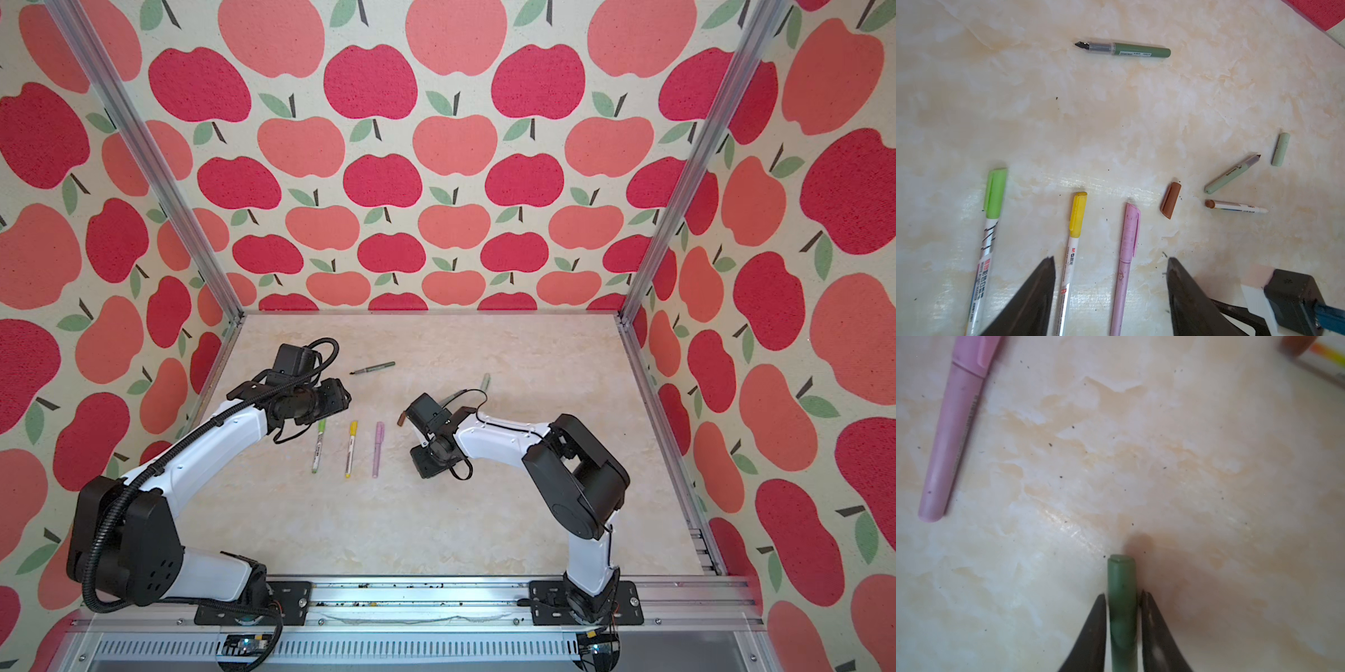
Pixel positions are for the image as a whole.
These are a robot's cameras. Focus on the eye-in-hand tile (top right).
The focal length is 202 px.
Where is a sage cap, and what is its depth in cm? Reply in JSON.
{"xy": [1280, 149], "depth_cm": 33.4}
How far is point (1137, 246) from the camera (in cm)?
23.9
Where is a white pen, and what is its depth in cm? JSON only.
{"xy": [1235, 206], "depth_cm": 28.7}
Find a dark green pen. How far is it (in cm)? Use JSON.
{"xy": [1125, 49], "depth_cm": 23.4}
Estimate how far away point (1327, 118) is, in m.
0.407
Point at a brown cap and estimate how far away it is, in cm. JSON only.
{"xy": [1170, 200], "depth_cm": 24.8}
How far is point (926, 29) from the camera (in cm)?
17.4
